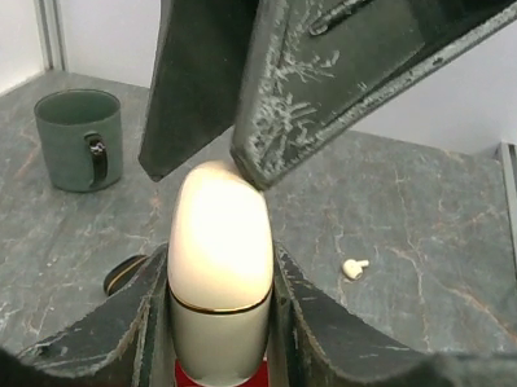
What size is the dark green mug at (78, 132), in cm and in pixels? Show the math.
Physical size ≈ 11.6 cm
Endpoints: (75, 89), (82, 191)
Size in the image = √((82 - 75)² + (191 - 89)²) = 102 px
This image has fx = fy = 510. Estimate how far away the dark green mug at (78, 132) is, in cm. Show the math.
Distance from the camera = focal length · physical size / size in the image = 510 · 11.6 / 102 = 58.0 cm
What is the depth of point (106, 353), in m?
0.075
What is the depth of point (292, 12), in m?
0.113
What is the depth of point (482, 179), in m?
0.624
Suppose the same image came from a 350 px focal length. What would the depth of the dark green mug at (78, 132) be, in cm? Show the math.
Distance from the camera = focal length · physical size / size in the image = 350 · 11.6 / 102 = 39.8 cm
